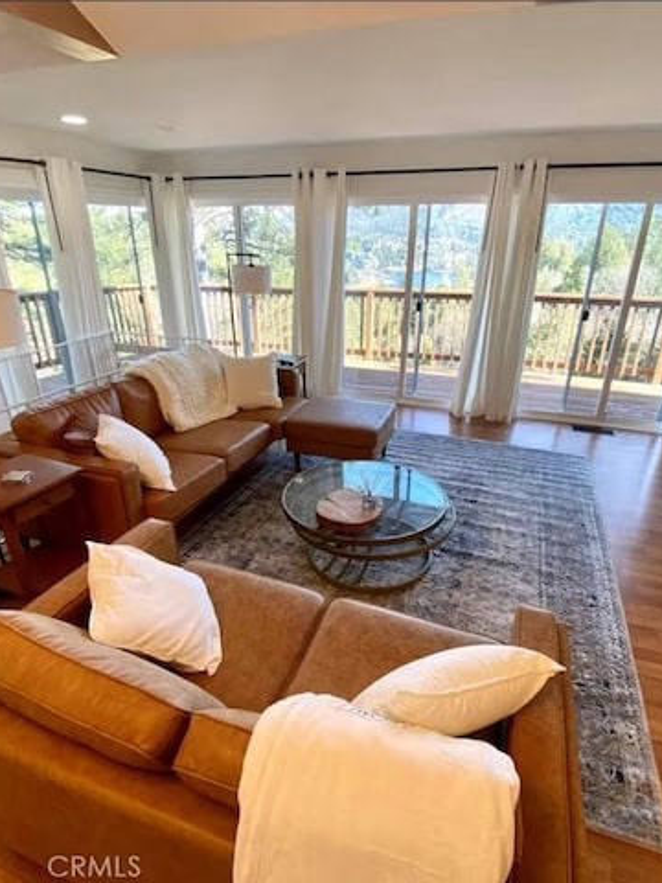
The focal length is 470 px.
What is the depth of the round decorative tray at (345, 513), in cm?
227.7
